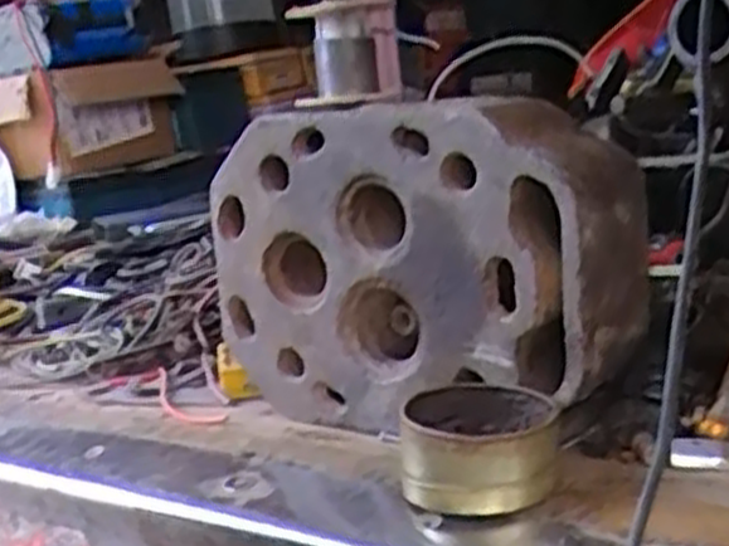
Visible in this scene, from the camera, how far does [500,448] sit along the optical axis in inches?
15.24

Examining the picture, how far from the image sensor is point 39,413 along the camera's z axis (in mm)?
590

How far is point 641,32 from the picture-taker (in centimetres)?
118.4

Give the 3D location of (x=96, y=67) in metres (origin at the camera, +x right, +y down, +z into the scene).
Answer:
(-0.297, -0.228, 1.112)

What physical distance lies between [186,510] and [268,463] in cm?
4.2

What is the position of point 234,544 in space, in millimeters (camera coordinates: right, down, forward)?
(-56, 118, 434)

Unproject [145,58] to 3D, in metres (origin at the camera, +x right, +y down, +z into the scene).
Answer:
(-0.255, -0.250, 1.166)

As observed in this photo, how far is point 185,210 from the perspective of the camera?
1014 mm

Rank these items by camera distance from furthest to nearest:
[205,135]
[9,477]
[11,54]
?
[205,135] > [11,54] > [9,477]

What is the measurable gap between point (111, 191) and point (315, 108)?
2.118ft

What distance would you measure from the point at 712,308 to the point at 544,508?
15.9cm

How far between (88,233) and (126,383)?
1.396 feet

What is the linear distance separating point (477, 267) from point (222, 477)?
15.4 centimetres

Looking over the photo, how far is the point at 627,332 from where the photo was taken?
46.2 centimetres

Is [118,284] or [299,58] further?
[299,58]

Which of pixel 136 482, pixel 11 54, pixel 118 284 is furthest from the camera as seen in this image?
pixel 11 54

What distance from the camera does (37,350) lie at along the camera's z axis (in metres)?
0.713

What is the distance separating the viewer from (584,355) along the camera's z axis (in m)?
0.422

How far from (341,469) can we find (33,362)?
0.318 metres

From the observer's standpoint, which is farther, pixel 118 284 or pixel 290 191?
pixel 118 284

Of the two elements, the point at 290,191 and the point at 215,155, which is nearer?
the point at 290,191

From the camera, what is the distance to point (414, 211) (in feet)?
1.512

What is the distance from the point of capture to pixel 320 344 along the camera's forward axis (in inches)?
19.76
